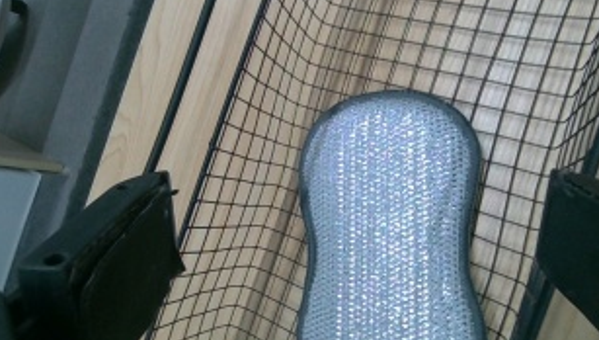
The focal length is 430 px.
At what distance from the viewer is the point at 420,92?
0.223 m

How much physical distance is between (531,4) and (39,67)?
1.693 m

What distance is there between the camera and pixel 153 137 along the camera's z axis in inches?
12.98

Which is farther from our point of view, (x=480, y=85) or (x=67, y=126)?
(x=67, y=126)

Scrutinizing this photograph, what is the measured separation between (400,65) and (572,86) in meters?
0.087

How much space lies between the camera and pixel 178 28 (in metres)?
0.329

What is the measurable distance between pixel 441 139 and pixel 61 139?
1476 mm

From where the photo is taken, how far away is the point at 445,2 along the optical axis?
23.3 cm

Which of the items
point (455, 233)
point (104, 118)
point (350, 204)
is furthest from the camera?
point (104, 118)

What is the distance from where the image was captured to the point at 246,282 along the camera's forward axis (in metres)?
0.271

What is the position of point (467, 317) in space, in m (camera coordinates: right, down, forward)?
(0.079, 0.070, 0.198)

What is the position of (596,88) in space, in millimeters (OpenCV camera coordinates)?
(131, -36, 181)

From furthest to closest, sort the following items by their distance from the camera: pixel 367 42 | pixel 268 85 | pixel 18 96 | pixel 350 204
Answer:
pixel 18 96, pixel 268 85, pixel 367 42, pixel 350 204

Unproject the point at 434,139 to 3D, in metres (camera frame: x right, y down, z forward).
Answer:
(0.068, -0.015, 0.213)

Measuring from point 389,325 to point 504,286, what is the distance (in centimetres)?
5.9

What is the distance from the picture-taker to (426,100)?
21.9 centimetres

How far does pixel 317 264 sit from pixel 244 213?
2.64 inches

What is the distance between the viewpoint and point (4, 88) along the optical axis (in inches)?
63.31

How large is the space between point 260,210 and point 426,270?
0.111 meters

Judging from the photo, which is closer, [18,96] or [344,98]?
[344,98]

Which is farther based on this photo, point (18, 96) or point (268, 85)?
point (18, 96)

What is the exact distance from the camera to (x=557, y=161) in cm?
19.9

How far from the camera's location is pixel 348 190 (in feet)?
0.752
